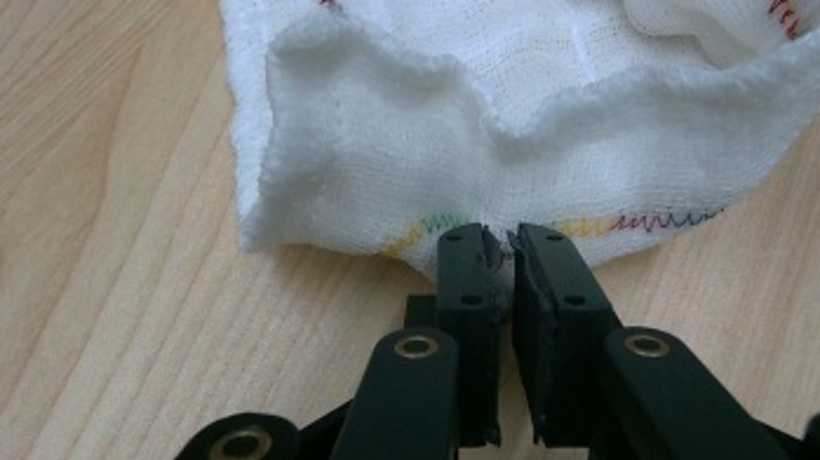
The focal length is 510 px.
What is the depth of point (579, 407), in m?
0.08
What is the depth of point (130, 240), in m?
0.12
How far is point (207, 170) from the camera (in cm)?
12.5
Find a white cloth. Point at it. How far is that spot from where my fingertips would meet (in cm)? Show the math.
Where the fingertips would meet: pixel (511, 311), depth ≈ 11.2 cm
White cloth: pixel (590, 118), depth ≈ 9.5 cm
Ahead = object depth - fingertip depth = 9.5 - 11.2 = -1.7 cm
Right of the fingertips ≈ 1.3 cm
Down from the fingertips ≈ -3.7 cm
Straight-line distance = sqrt(ahead^2 + right^2 + down^2) = sqrt((-1.7)^2 + 1.3^2 + (-3.7)^2) = 4.3 cm
